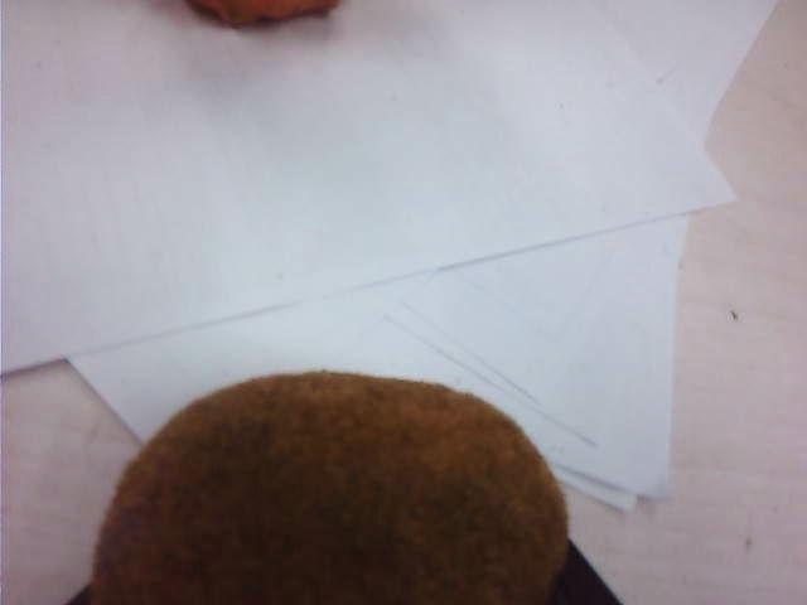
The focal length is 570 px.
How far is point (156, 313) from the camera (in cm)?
13.7
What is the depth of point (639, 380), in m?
0.161
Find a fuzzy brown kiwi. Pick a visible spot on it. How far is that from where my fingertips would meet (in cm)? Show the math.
Where the fingertips would meet: at (357, 523), depth ≈ 9.6 cm
Fuzzy brown kiwi: at (330, 498), depth ≈ 8.0 cm
Forward = object depth - fingertip depth = 8.0 - 9.6 = -1.6 cm
Right of the fingertips ≈ -0.2 cm
Down from the fingertips ≈ -1.0 cm
Straight-line distance = √(forward² + right² + down²) = √((-1.6)² + (-0.2)² + (-1.0)²) = 1.9 cm
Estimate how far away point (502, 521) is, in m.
0.082
